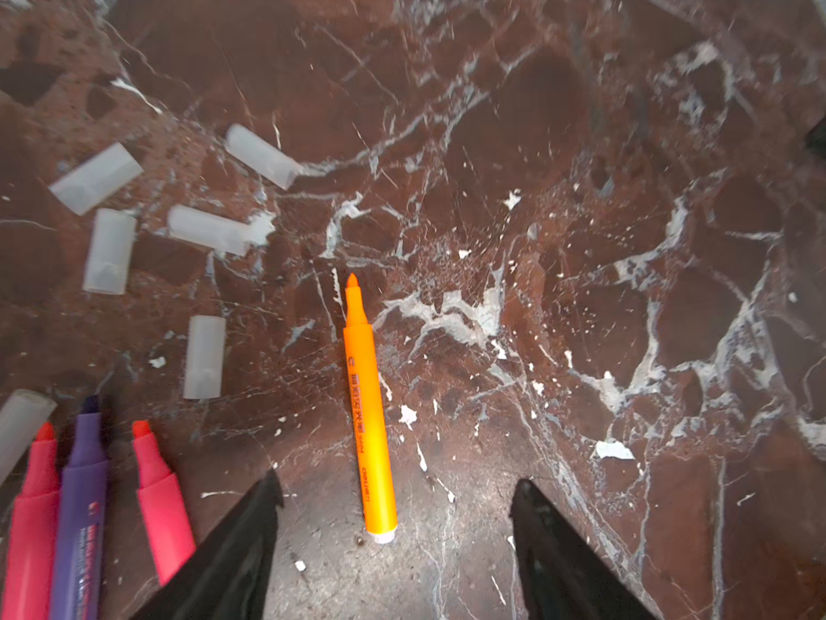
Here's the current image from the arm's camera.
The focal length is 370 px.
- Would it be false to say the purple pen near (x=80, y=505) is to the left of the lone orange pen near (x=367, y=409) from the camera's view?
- no
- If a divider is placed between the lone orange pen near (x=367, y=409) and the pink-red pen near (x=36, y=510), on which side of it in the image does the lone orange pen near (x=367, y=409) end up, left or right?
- right
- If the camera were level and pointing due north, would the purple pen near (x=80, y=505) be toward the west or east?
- west
